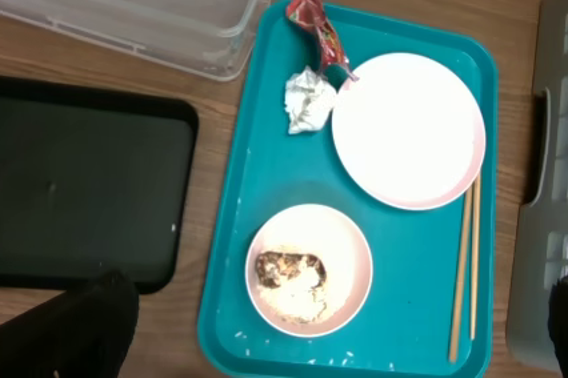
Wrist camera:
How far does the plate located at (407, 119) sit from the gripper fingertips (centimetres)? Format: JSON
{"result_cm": 43.3}
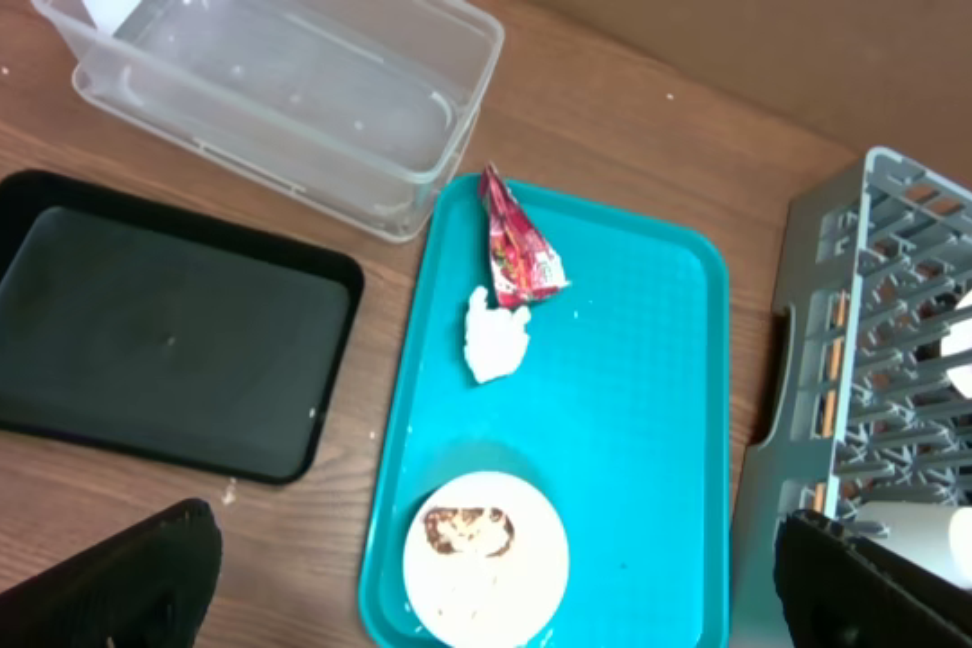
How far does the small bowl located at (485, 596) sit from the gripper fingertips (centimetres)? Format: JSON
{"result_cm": 37.7}
